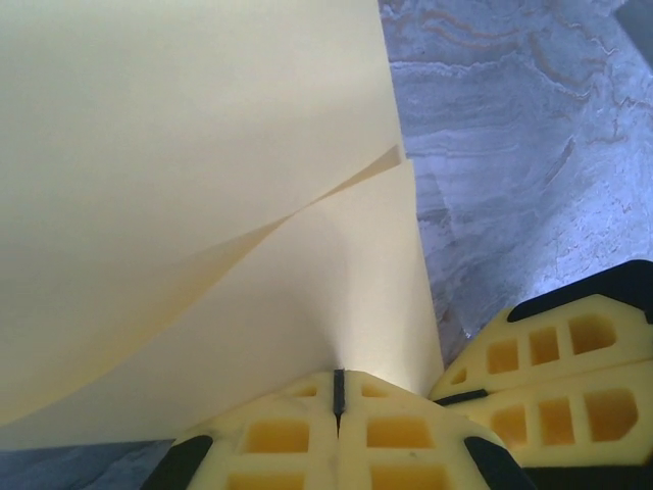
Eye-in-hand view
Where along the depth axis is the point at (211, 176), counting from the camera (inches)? 2.7 inches.
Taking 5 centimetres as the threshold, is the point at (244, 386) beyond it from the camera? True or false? True.
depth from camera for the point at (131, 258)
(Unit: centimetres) 6.2 centimetres.
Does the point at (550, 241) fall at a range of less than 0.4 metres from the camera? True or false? True.
